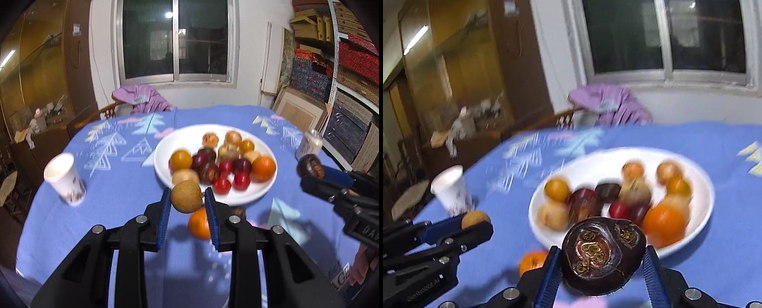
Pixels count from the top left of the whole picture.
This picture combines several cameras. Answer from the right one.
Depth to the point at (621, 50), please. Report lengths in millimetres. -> 1388 mm.
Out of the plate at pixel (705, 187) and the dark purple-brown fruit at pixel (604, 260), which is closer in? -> The dark purple-brown fruit.
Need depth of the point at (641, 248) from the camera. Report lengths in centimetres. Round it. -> 11 cm.
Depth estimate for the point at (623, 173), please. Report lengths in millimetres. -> 349 mm.
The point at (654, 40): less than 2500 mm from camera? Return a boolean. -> True
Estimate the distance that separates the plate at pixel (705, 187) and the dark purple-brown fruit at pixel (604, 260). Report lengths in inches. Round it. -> 9 in.
